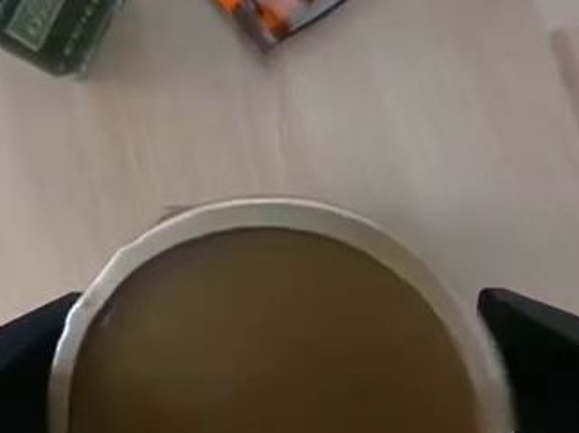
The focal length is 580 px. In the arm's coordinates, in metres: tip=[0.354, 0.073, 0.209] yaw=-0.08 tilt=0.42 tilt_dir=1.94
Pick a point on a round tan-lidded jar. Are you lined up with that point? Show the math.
Round tan-lidded jar: at (277, 379)
Going straight down, the gripper lands at: (289, 314)
Offset right in the picture ≈ 0.001 m
Offset up in the picture ≈ -0.005 m
Picture right, in the arm's axes = (cos(yaw), sin(yaw)) = (cos(-0.08), sin(-0.08)) = (0.997, -0.080)
Picture up, in the arm's axes = (-sin(yaw), cos(yaw)) = (0.080, 0.997)
Move = offset right × picture right + offset up × picture up = 0.001 × (0.997, -0.080) + (-0.005) × (0.080, 0.997) = (0.001, -0.005) m
Goal = tip + move = (0.354, 0.073) + (0.001, -0.005) = (0.355, 0.068) m
Length of the move = √(0.001² + (-0.005)²) = 0.005 m
Lined up (within 0.02 m)? 0.005 < 0.02, so yes
